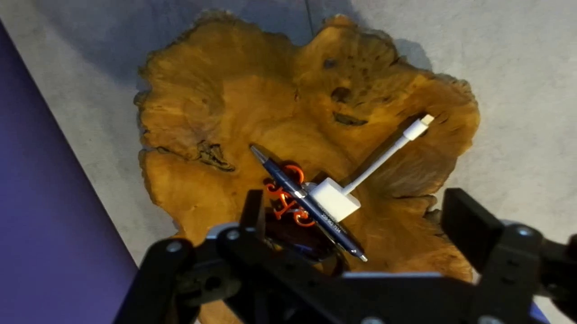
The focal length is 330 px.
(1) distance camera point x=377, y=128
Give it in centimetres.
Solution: 23.4 cm.
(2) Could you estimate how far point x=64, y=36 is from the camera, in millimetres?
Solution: 254 mm.
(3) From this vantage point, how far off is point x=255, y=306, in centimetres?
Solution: 9.8 cm.
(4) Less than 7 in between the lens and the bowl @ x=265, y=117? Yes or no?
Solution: No.
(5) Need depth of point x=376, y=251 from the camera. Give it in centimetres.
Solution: 28.8 cm.
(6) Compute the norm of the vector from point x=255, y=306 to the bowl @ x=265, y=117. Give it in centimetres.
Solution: 16.5 cm.
